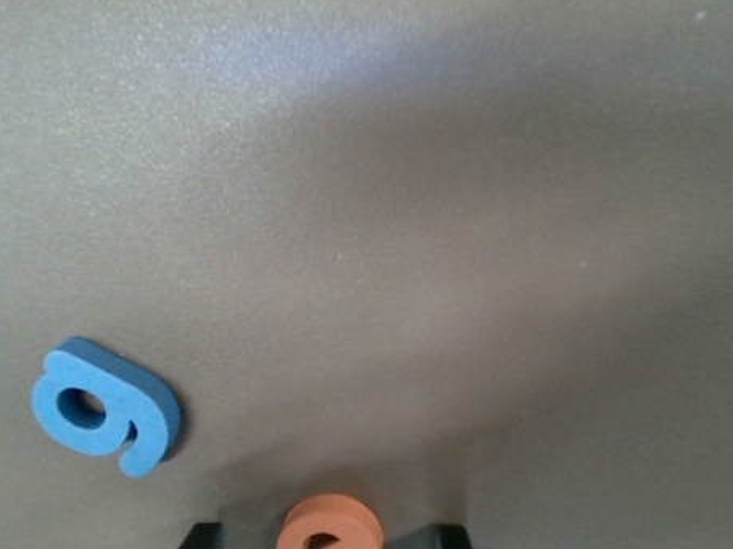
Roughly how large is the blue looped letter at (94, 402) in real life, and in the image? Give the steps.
Actual span: about 3.3 cm
Opposite edges: (42, 376), (173, 441)
Span in pixels = sqrt((173 - 42)^2 + (441 - 376)^2) = 146 px
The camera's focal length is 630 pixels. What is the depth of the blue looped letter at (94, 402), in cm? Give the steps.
Depth = focal length * actual span / span in pixels = 630 * 3.3 / 146 = 14.2 cm
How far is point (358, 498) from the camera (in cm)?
15.3
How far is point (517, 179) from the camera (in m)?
0.12
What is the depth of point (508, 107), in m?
0.12
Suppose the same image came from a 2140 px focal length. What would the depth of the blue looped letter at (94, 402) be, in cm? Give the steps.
Depth = focal length * actual span / span in pixels = 2140 * 3.3 / 146 = 48.4 cm
